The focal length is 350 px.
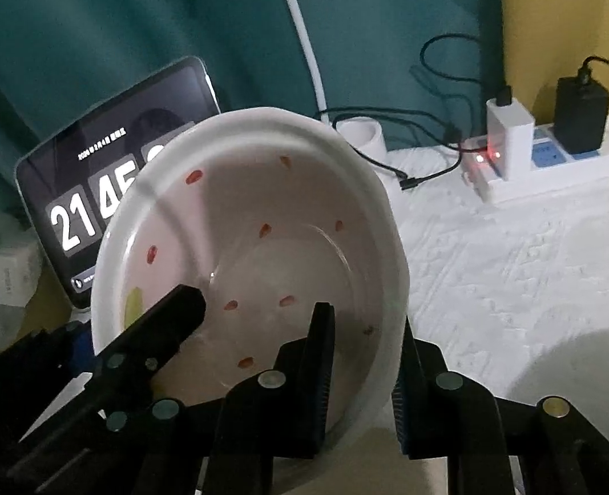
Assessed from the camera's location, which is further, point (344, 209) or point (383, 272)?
point (344, 209)

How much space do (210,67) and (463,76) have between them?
24.6 centimetres

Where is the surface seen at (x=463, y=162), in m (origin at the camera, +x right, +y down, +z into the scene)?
(0.151, -0.081, 0.305)

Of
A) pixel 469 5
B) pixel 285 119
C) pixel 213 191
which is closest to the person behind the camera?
pixel 285 119

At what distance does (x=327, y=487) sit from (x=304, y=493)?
0.015 meters

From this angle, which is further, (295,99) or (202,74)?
(295,99)

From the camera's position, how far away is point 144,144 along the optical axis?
0.291m

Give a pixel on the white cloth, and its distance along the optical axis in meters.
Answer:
(562, 276), 0.210 meters

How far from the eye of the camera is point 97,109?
0.902ft

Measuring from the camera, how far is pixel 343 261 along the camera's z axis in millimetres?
134

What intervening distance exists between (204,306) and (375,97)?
0.245 metres

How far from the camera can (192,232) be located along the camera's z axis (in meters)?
0.144

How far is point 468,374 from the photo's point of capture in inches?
7.84

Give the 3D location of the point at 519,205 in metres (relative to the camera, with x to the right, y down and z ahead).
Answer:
(0.184, -0.034, 0.262)

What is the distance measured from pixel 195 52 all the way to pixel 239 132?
24.5cm

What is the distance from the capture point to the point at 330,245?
138 mm

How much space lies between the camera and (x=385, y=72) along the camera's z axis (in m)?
0.275

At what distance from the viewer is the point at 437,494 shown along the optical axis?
15.2 centimetres
